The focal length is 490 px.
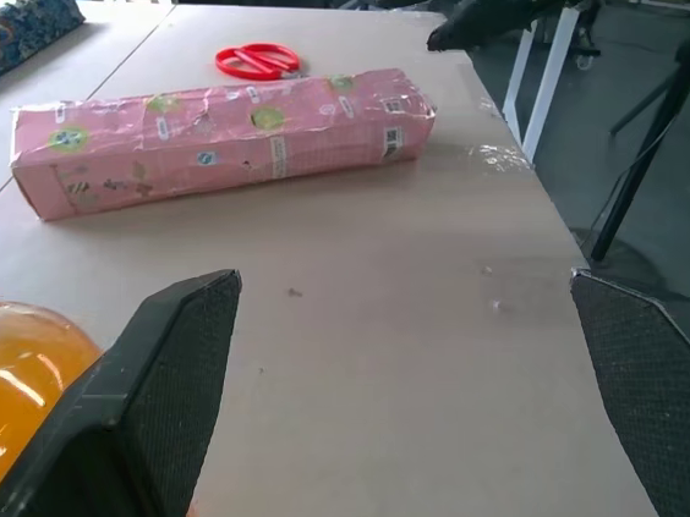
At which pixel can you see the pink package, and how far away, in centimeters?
(222, 135), 29.0 centimeters

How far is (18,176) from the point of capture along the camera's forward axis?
264 mm

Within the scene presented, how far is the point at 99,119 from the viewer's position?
283mm

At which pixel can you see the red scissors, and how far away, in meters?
(258, 59), 0.476 meters

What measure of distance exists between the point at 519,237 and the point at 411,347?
0.112 m

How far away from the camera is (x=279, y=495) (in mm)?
171

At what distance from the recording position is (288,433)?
18.9 centimetres

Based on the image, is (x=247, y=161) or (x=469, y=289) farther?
(x=247, y=161)

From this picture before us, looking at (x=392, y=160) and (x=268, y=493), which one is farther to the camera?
(x=392, y=160)

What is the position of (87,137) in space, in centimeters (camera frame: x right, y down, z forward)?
(-14.6, -6.9, 27.5)

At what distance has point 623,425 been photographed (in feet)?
0.263

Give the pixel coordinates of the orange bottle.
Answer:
[20, 385]

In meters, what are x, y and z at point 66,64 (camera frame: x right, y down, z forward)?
(-0.272, -0.191, 0.474)

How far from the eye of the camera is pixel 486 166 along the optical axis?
348 mm

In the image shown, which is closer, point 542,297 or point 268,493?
point 268,493

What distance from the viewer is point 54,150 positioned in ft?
0.876

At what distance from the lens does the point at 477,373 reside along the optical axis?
0.212m

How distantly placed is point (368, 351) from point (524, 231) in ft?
0.444

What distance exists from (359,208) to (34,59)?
1.304 feet

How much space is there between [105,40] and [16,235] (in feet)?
1.110
